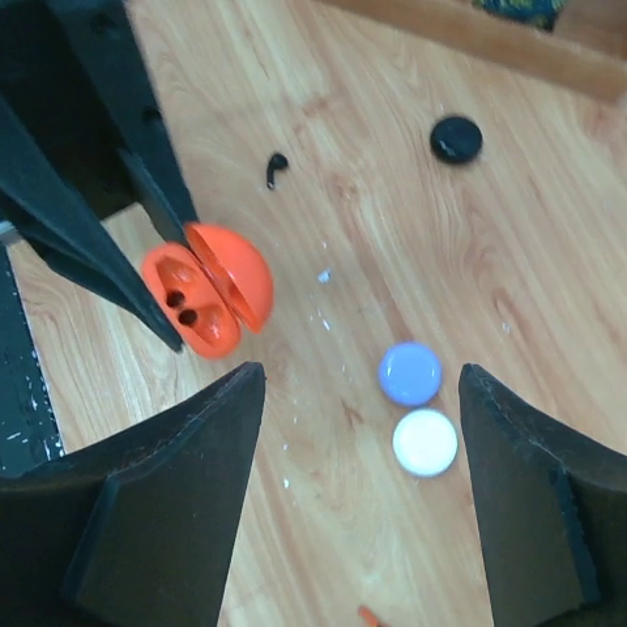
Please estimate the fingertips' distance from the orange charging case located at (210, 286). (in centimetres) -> 7.7
